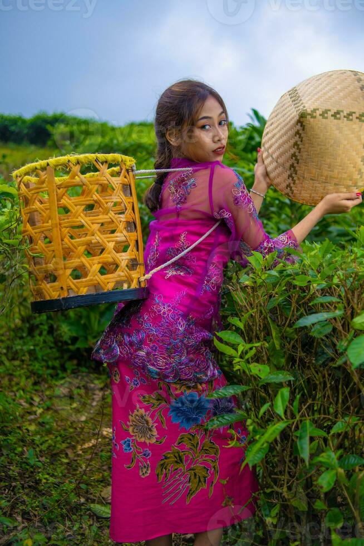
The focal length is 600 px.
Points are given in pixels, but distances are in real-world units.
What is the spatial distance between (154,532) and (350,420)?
885 millimetres

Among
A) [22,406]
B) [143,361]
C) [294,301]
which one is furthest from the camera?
[22,406]

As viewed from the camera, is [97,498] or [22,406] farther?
[22,406]

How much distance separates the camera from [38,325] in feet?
14.6

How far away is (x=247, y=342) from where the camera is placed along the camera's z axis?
5.73ft

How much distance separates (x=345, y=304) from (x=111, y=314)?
9.91 ft

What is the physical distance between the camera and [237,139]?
5.11 metres

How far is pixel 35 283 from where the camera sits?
202 centimetres

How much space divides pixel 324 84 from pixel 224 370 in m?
1.06

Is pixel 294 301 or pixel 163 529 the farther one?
pixel 163 529

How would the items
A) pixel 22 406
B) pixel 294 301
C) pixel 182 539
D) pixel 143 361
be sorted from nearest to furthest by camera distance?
pixel 294 301, pixel 143 361, pixel 182 539, pixel 22 406

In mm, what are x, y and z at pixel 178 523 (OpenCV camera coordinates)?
(-12, 848, 2016)

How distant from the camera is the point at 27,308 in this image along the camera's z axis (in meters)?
4.36

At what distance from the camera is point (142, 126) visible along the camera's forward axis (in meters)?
9.59

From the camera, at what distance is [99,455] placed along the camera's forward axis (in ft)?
11.2

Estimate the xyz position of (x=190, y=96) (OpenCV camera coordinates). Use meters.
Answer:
(0.03, -0.61, 2.06)

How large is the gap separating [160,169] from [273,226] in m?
1.88

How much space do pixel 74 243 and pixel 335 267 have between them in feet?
2.55

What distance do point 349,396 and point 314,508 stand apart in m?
0.36

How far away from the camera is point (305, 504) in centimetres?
164

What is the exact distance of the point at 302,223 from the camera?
2051mm

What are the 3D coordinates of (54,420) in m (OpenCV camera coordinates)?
(-0.80, 0.92, 3.74)

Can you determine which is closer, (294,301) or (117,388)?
(294,301)
